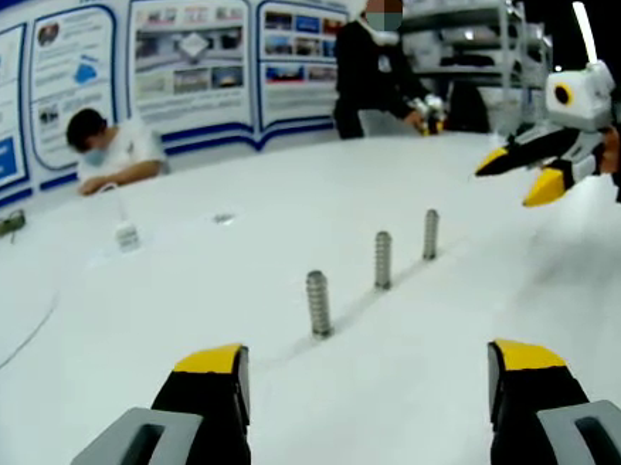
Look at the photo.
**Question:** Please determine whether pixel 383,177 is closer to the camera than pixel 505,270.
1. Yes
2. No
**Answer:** 2

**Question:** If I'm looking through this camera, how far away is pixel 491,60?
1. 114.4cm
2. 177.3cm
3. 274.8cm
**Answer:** 2

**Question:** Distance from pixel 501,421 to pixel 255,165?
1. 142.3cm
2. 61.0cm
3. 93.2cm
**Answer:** 3

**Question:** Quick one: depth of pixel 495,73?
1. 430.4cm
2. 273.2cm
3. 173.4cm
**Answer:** 3

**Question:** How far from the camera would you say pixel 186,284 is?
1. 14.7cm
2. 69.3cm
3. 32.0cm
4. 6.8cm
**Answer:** 3

